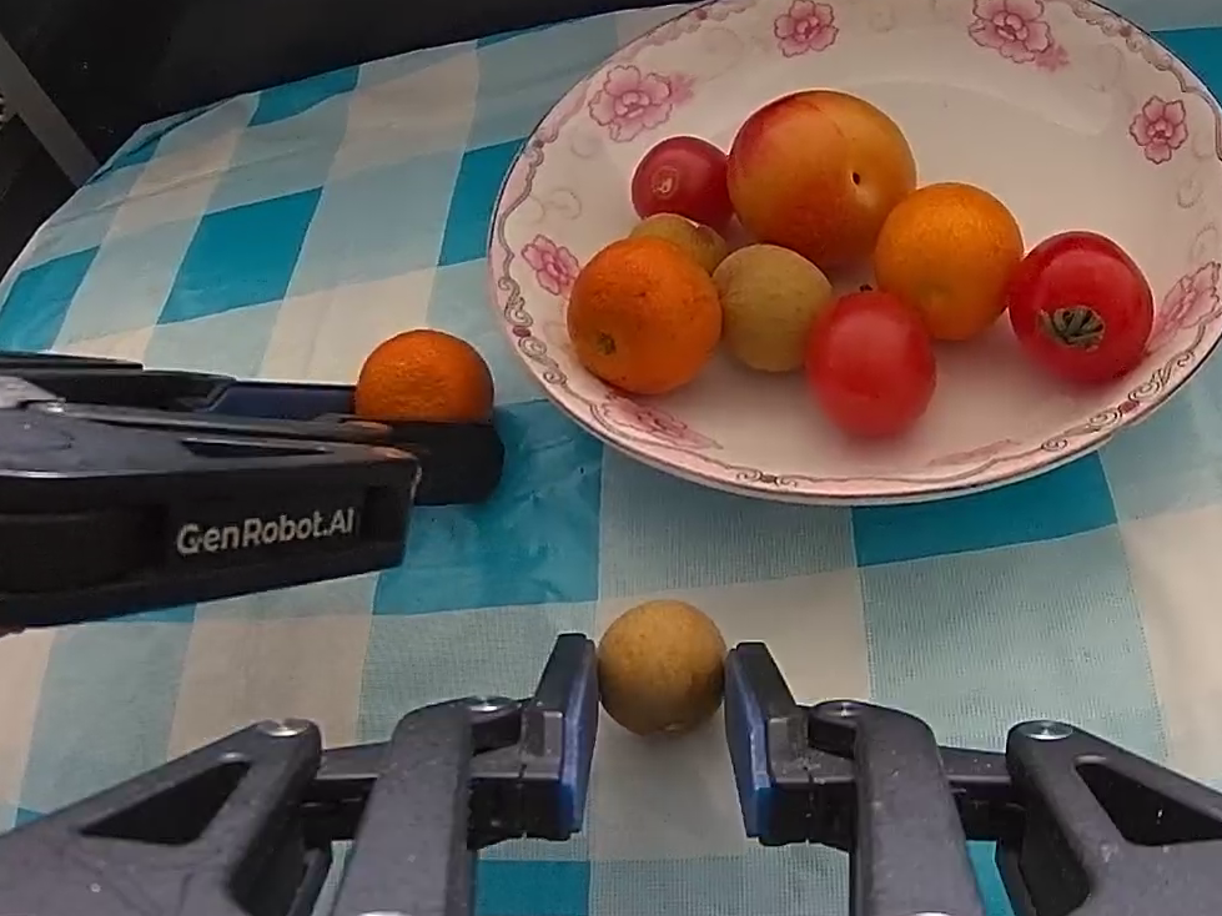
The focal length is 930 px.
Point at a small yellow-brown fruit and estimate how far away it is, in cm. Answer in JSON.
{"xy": [663, 652], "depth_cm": 13.7}
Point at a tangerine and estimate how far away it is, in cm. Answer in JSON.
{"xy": [643, 303], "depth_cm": 18.4}
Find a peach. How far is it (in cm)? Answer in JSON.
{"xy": [816, 167], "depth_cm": 19.4}
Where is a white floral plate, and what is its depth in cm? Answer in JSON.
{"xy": [1024, 89], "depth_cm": 23.1}
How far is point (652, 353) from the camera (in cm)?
18.7
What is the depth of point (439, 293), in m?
0.265
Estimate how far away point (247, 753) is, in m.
0.083
